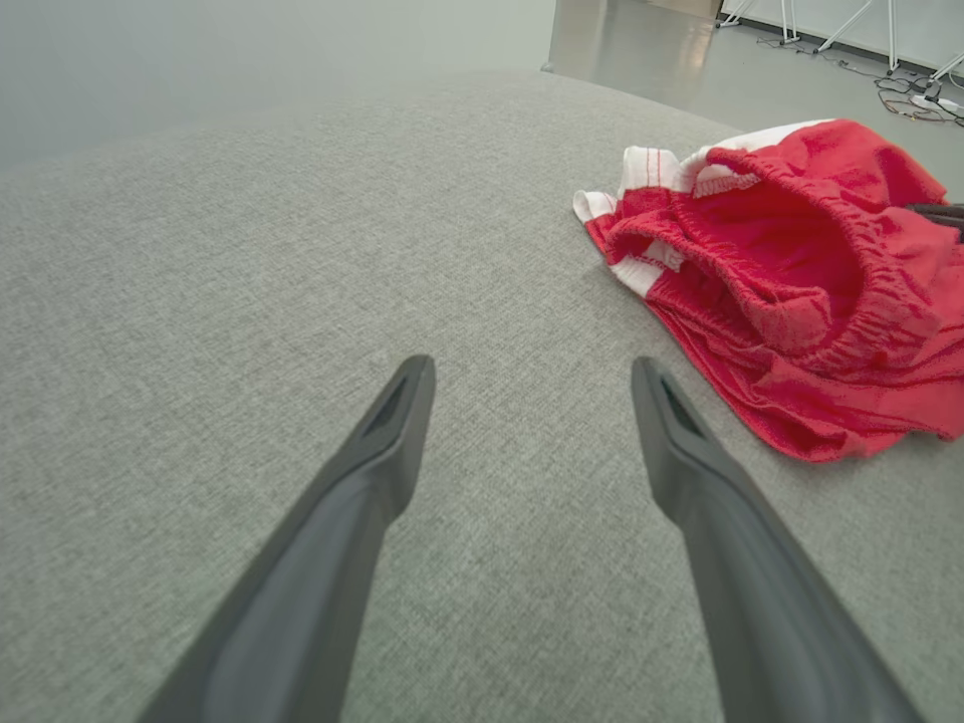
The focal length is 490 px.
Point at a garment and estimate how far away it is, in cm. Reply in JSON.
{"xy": [809, 291], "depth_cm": 16.1}
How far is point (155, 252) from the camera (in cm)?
17.6
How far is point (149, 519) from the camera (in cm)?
10.7
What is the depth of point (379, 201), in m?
0.23
